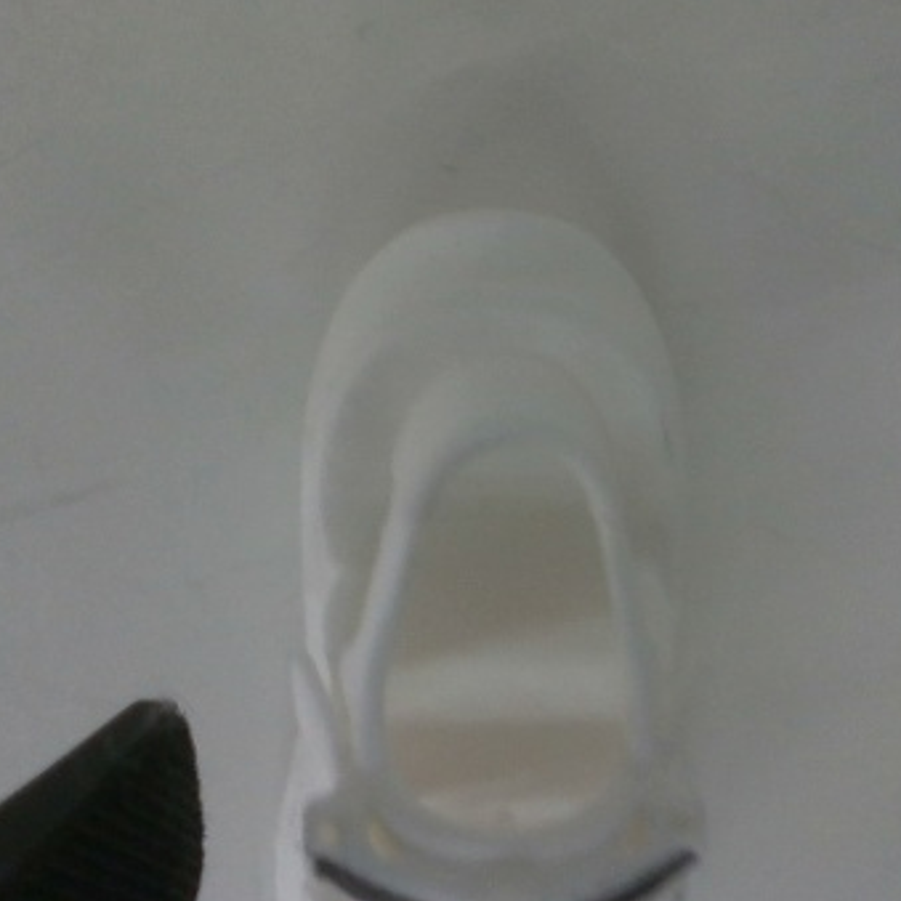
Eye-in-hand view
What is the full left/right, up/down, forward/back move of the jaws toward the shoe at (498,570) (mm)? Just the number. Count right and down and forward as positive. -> (-7, -3, +44)
